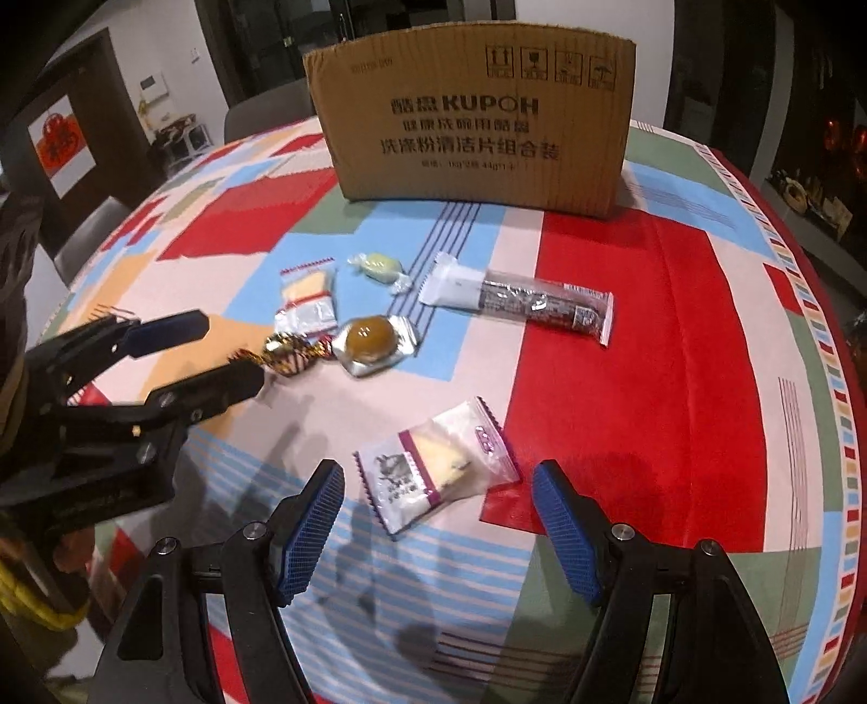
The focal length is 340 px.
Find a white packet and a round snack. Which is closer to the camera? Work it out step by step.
White packet: at (455, 455), depth ≈ 13.5 cm
Round snack: at (371, 338), depth ≈ 16.8 cm
Compare the depths: 13.5 < 16.8
Closer to the camera: white packet
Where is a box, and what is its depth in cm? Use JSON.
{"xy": [513, 113], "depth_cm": 16.8}
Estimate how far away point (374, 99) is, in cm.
17.8
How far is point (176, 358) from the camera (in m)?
0.201
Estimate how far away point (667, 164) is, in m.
0.295
